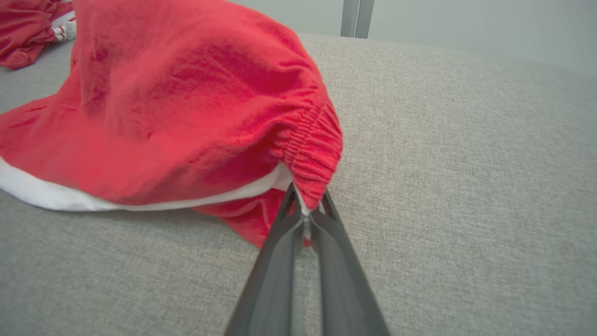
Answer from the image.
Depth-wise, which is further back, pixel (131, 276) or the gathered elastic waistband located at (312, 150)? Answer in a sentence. Of pixel (131, 276) and the gathered elastic waistband located at (312, 150), the more distant from the viewpoint is pixel (131, 276).
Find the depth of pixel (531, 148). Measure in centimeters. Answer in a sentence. Along the camera's viewing axis, pixel (531, 148) is 17.5 cm out.
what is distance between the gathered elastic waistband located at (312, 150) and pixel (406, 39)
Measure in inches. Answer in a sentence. Measured in 3D, the distance from the gathered elastic waistband located at (312, 150) to pixel (406, 39) is 25.8 in.
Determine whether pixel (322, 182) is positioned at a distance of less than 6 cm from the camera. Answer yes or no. No.
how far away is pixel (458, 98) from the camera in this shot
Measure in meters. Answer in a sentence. The camera is separated from pixel (458, 98) by 0.217 m.
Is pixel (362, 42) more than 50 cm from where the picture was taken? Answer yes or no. No.
